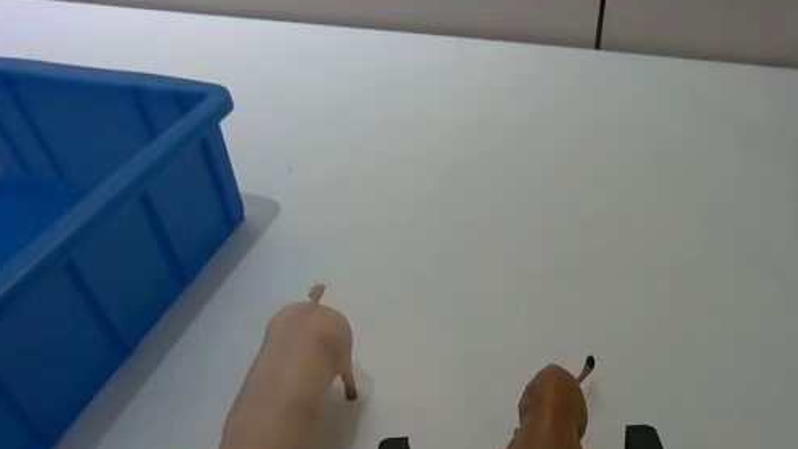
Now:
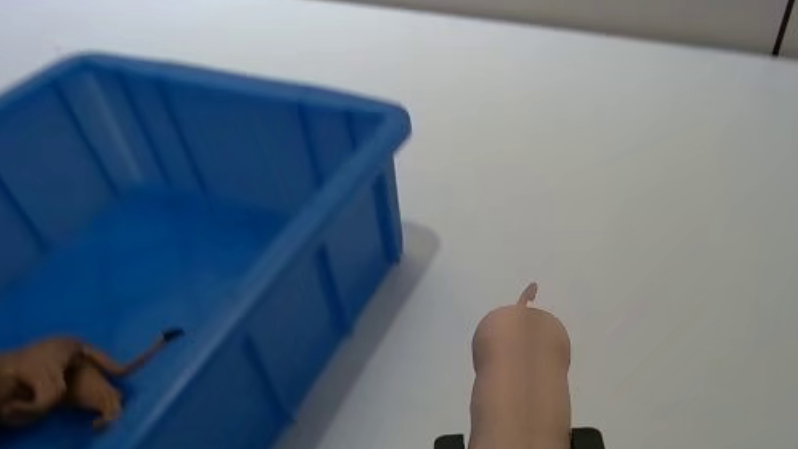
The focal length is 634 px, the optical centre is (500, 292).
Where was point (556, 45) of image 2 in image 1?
[404, 44]
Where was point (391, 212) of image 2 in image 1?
[225, 178]
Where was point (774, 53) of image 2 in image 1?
[596, 47]
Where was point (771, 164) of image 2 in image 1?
[578, 131]
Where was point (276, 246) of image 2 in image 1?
[99, 193]
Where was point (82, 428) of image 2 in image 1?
out of view
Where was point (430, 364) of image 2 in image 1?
[261, 303]
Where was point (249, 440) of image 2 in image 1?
[86, 362]
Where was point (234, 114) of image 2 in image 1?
[78, 101]
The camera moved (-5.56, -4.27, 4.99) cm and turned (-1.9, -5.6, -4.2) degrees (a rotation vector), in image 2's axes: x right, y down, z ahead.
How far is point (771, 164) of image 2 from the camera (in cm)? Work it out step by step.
Match in image 1: (578, 131)
Lens distortion: small
Corrected for the turn = (578, 131) rotated by (1.9, 5.6, 4.2) degrees = (656, 114)
Parallax in x = 656 − 771 = -115 px
Pixels from centre = 656 − 500 = 156 px
Depth = (focal length × move right − pixels from centre × move ahead) ÷ parallax = (634 × (-5.56) − 156 × 4.99) ÷ (-115) = (-3525.04 − 778.44) ÷ (-115) = -4303.48 ÷ (-115) = 37.4 cm
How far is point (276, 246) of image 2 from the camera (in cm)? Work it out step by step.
Match in image 1: (99, 193)
Lens distortion: small
Corrected for the turn = (99, 193) rotated by (1.9, 5.6, 4.2) degrees = (187, 152)
Parallax in y = 152 − 246 = -94 px
Pixels from centre = 152 − 292 = -140 px
Depth = (focal length × move down − pixels from centre × move ahead) ÷ parallax = (634 × (-4.27) − (-140) × 4.99) ÷ (-94) = (-2707.18 − (-698.6)) ÷ (-94) = -2008.58 ÷ (-94) = 21.4 cm
